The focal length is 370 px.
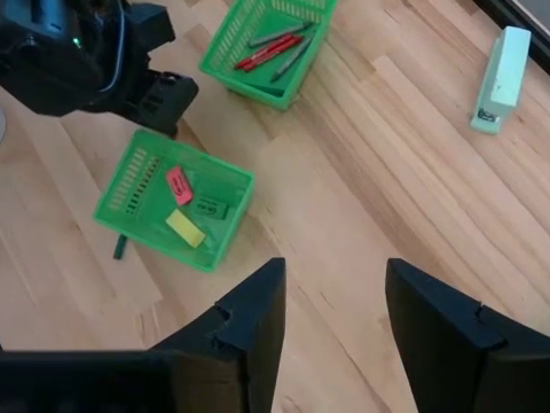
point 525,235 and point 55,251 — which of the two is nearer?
point 525,235

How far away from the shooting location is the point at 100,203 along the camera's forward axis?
0.42 meters

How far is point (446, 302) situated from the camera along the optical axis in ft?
0.24

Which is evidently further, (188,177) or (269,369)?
(188,177)

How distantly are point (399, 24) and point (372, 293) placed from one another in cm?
33.9

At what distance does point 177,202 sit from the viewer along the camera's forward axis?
463 mm

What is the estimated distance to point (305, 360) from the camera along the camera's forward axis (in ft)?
1.32

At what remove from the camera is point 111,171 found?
19.31 inches

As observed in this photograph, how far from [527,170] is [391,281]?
0.40 metres

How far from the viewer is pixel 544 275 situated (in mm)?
377

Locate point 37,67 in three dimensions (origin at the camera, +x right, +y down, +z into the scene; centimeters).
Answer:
(-16.8, -9.9, 27.5)

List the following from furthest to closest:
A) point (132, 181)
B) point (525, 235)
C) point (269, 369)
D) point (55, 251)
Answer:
point (55, 251) → point (132, 181) → point (525, 235) → point (269, 369)

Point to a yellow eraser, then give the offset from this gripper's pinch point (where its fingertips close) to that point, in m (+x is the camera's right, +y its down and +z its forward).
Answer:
(185, 227), offset (-0.124, 0.006, 0.341)

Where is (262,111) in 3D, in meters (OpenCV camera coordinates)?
(-0.014, -0.119, 0.473)

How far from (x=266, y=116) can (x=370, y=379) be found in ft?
1.08

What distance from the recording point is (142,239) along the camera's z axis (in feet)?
1.33

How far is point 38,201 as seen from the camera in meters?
0.50

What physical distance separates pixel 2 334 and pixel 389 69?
57.3 centimetres

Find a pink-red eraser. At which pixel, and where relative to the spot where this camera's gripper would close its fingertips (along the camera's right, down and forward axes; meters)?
(180, 185), offset (-0.132, -0.045, 0.349)

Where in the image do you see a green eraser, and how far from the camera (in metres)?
[212, 210], 0.452 metres
